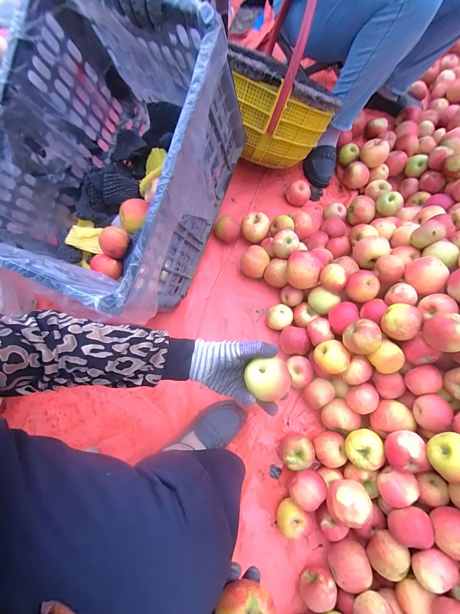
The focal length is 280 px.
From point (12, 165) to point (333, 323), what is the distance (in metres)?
0.720

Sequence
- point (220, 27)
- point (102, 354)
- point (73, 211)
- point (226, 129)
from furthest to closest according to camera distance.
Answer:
1. point (73, 211)
2. point (226, 129)
3. point (220, 27)
4. point (102, 354)

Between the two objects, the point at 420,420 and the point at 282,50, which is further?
the point at 282,50

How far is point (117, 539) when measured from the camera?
0.776 feet

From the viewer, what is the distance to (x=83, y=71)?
63.8 cm

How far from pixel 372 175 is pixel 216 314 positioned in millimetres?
647

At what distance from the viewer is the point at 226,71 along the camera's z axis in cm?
52.0

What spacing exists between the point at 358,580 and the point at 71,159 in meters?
1.057

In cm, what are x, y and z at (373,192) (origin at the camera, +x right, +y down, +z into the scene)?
(43.6, -34.1, 85.0)

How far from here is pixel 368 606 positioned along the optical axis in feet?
1.518

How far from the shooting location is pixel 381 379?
58.2 centimetres

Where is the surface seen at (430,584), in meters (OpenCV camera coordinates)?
(0.334, 0.462, 0.442)

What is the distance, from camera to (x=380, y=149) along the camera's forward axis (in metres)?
0.834

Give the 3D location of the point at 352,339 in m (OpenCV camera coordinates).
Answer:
(0.247, 0.066, 0.558)

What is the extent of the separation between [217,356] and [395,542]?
499mm

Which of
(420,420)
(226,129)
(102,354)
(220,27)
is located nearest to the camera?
(102,354)

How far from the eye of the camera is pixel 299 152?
78.6cm

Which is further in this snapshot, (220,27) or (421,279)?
(421,279)

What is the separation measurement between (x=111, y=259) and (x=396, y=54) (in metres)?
0.807

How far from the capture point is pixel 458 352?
0.508 metres

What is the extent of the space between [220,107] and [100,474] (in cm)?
62.8

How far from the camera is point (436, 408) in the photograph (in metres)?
0.517

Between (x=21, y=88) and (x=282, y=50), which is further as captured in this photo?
(x=282, y=50)
